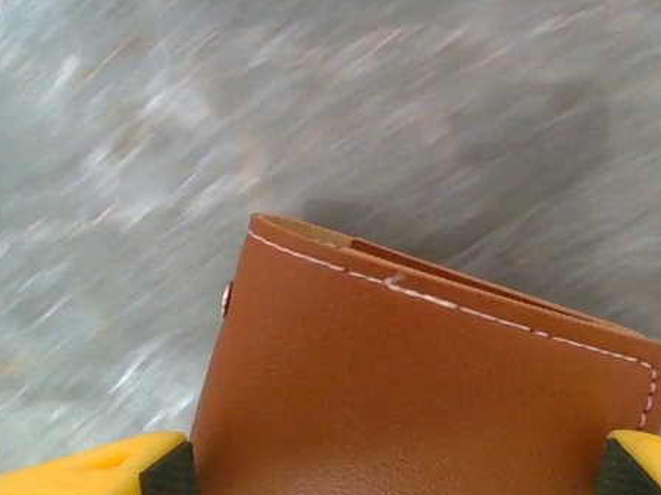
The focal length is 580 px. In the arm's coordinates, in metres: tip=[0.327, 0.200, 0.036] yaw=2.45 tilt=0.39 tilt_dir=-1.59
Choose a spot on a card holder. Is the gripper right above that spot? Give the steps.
Card holder: at (419, 407)
Where the gripper would land: (397, 456)
Offset right in the picture ~ 0.004 m
Offset up in the picture ~ 0.008 m
Picture right, in the arm's axes = (cos(yaw), sin(yaw)) = (cos(2.45), sin(2.45)) = (-0.770, 0.638)
Picture up, in the arm's axes = (-sin(yaw), cos(yaw)) = (-0.638, -0.770)
Move = offset right * picture right + offset up * picture up = 0.004 * (-0.770, 0.638) + 0.008 * (-0.638, -0.770) = (-0.008, -0.004) m
Goal = tip + move = (0.327, 0.200) + (-0.008, -0.004) = (0.319, 0.196) m
Distance to move = sqrt((-0.008)**2 + (-0.004)**2) = 0.009 m
Lined up (within 0.02 m)? 0.009 < 0.02, so yes
